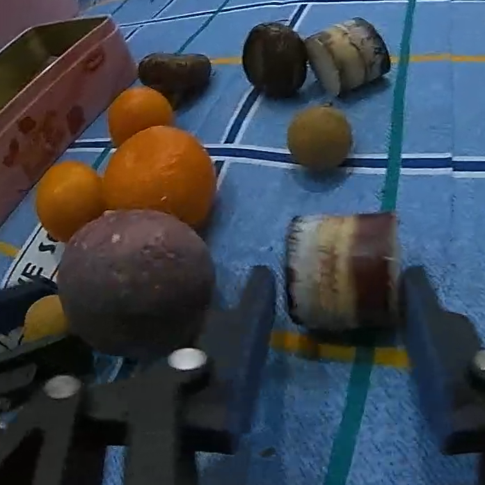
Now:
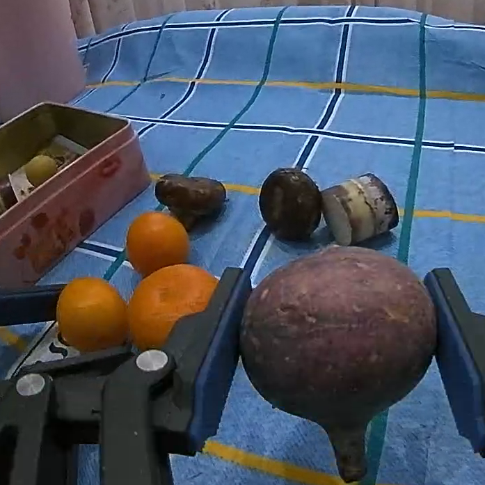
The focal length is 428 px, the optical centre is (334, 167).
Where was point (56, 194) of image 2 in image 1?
[40, 95]
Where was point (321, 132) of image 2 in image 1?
[310, 0]
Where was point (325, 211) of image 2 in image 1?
[310, 61]
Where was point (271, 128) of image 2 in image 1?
[259, 5]
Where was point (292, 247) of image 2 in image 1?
[279, 105]
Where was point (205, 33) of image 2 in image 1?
out of view
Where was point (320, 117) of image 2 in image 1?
out of view
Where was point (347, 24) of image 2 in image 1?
out of view
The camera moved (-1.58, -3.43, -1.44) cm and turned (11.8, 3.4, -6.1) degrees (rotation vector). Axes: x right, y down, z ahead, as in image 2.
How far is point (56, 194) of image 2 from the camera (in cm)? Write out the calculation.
In image 1: (40, 95)
Lens distortion: too large to triangulate
Depth by eye ≈ 21.3 cm
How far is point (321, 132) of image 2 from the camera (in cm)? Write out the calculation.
In image 1: (310, 0)
Lens distortion: too large to triangulate
Depth by eye ≈ 33.1 cm
